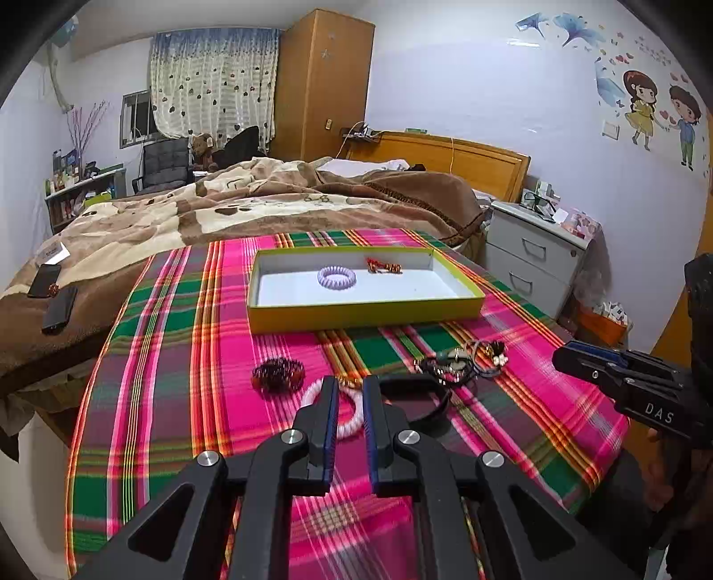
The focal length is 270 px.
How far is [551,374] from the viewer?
0.832ft

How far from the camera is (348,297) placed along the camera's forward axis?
34.3 centimetres

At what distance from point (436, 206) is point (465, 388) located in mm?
903

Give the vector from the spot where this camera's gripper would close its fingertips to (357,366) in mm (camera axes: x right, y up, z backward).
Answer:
(4, -16, -117)

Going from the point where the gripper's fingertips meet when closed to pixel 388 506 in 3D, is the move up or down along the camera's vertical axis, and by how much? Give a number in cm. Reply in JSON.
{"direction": "down", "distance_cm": 8.9}

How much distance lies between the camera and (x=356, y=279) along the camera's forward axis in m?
0.382

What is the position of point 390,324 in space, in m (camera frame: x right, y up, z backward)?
(0.041, -0.014, -0.303)

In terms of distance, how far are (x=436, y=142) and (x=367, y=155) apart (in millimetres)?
662

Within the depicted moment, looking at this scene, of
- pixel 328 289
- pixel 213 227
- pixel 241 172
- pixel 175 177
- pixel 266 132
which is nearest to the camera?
pixel 328 289

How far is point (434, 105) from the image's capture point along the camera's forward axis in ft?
4.480

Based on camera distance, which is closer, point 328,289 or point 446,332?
point 446,332

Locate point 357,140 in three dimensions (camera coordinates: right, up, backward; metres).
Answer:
(0.033, 1.385, -1.903)

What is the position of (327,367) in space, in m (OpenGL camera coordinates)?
(-0.024, -0.050, -0.243)

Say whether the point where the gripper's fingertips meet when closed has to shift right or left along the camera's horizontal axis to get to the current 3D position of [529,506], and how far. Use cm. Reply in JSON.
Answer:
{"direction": "right", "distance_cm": 4.6}

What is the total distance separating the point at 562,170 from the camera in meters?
0.914

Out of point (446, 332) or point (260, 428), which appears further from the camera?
point (446, 332)

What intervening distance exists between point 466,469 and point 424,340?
22.8 cm

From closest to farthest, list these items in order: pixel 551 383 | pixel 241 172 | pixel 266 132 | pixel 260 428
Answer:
pixel 260 428 → pixel 551 383 → pixel 241 172 → pixel 266 132

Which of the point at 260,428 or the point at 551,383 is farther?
the point at 551,383

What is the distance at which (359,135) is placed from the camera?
5.869 feet

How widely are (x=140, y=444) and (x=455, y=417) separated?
0.836 feet

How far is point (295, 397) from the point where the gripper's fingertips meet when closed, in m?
0.099

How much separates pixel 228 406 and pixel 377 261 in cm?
30.0

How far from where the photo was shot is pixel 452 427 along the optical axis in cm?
19.7

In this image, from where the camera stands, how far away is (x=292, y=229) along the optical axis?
73.7cm

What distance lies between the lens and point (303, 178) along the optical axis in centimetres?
130.5

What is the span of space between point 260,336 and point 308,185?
1.236 metres
